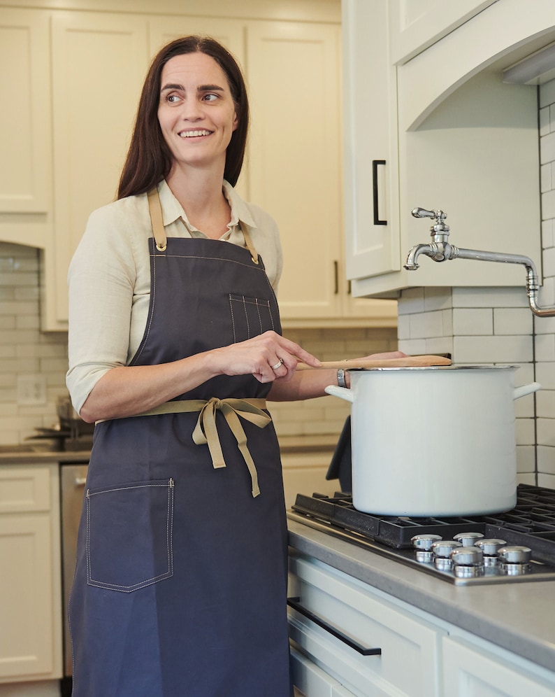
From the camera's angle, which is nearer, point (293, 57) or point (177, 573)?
point (177, 573)

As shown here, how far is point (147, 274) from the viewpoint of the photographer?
4.91ft

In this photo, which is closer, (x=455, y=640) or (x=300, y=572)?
(x=455, y=640)

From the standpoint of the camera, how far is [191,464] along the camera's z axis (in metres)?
1.42

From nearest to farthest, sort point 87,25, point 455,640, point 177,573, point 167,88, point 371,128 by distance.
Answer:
point 455,640, point 177,573, point 167,88, point 371,128, point 87,25

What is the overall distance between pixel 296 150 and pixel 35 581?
6.76 ft

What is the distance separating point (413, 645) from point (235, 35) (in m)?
3.09

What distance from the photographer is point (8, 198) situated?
3414 mm

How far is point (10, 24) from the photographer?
11.3ft

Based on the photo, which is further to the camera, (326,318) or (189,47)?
(326,318)

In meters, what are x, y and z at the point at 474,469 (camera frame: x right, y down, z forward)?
(0.31, 0.19, 1.31)

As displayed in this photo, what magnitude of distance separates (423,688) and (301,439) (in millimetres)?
2812

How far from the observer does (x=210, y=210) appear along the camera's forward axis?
1.68 m

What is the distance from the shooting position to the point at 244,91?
5.78ft

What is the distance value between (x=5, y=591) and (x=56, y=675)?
14.9 inches

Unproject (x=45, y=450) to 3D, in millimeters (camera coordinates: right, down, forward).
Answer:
(-925, 406, 3359)

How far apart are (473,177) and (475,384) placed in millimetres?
712

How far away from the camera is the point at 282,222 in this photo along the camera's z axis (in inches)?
143

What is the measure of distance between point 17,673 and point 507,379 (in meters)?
2.56

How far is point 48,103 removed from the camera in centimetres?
346

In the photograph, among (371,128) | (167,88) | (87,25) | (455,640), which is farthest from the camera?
(87,25)

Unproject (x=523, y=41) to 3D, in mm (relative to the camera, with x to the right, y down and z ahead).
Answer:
(414, -517, 1420)

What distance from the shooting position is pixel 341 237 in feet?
12.1
